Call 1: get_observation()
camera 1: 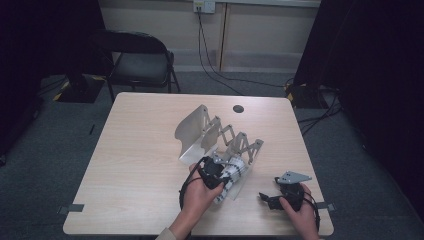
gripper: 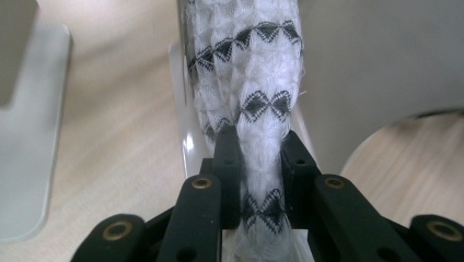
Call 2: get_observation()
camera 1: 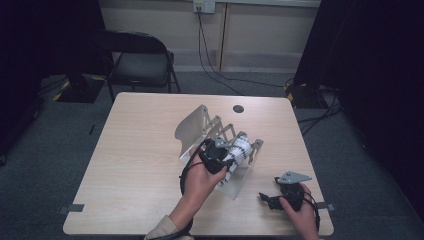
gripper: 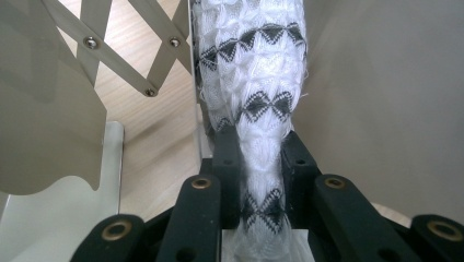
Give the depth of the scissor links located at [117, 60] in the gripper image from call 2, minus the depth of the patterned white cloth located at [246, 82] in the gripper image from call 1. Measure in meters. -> 0.078 m
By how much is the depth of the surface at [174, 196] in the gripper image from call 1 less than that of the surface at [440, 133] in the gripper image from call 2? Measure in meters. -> 0.068 m
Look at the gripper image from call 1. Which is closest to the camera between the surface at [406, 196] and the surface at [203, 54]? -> the surface at [203, 54]
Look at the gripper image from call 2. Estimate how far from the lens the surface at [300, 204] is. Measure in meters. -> 0.079 m
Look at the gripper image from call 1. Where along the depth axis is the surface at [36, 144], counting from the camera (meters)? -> 0.135 m
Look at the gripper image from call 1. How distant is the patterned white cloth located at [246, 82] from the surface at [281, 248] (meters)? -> 0.058 m
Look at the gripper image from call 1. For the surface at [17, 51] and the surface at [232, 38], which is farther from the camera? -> the surface at [17, 51]
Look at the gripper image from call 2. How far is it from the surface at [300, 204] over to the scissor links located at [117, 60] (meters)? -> 0.152 m
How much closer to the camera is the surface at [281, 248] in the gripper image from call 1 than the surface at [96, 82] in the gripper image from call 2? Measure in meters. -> 0.174 m
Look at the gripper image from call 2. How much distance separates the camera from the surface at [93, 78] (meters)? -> 0.179 m
